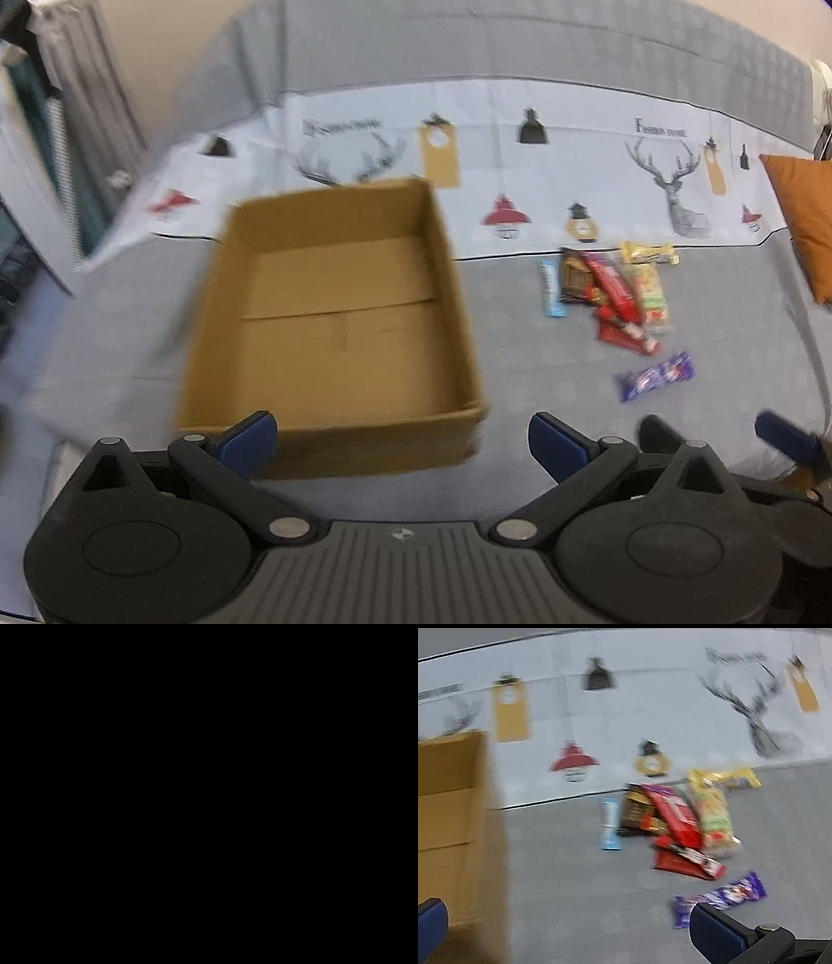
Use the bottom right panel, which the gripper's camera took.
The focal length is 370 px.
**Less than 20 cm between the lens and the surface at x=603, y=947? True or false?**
false

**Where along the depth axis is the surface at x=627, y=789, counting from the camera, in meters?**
0.619 m

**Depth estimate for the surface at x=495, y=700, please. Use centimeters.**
62.9 cm

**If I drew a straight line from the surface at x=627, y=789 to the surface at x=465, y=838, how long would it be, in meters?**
0.271 m

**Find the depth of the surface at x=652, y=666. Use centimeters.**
68.2 cm

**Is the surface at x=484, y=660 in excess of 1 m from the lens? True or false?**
false

